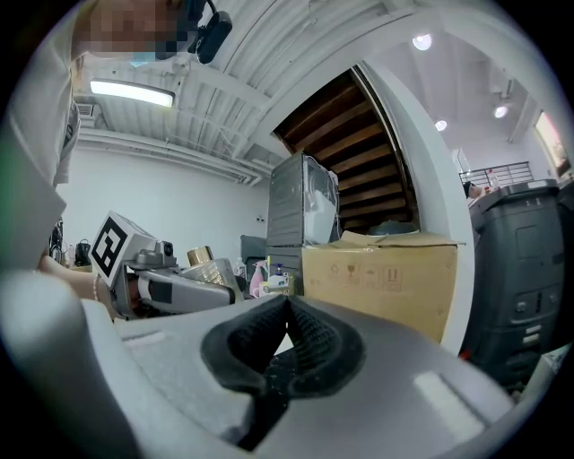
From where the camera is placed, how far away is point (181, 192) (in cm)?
195.8

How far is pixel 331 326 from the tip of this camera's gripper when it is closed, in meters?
0.056

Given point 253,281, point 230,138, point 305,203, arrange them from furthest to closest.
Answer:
1. point 230,138
2. point 305,203
3. point 253,281

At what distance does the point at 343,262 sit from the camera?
41.5 centimetres

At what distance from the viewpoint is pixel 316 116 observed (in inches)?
53.55

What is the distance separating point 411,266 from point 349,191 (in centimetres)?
203.8

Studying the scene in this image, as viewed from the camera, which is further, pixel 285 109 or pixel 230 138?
pixel 230 138

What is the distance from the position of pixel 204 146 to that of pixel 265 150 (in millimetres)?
1135

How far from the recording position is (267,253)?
129.9cm

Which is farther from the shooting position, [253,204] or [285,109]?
[253,204]

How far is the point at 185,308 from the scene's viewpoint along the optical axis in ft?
0.296

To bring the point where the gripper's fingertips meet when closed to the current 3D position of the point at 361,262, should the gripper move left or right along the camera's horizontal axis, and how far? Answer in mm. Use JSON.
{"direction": "right", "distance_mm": 227}

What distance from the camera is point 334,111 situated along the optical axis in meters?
1.272

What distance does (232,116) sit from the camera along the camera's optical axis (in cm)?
153.5

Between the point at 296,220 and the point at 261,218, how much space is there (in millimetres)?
2009

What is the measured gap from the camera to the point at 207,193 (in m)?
2.260

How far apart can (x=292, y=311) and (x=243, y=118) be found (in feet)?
7.575

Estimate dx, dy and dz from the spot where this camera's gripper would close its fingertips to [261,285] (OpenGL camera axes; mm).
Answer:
(-129, -247, -562)

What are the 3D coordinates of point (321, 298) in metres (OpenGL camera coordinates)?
(0.132, -0.274, -0.481)

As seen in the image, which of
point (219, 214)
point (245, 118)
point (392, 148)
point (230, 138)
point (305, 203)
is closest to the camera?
point (305, 203)

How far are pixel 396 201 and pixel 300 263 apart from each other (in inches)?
72.11

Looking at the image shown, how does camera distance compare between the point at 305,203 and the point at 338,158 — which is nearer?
the point at 305,203

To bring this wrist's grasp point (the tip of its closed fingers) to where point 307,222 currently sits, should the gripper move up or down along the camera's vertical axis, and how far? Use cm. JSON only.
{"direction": "up", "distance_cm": 9.3}

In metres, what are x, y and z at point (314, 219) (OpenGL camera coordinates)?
(0.204, 0.068, -1.012)

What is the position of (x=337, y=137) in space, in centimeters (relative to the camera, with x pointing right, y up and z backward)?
(65.6, 118.6, -151.9)

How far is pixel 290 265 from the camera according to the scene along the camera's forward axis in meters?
1.031

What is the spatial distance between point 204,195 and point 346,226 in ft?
9.063
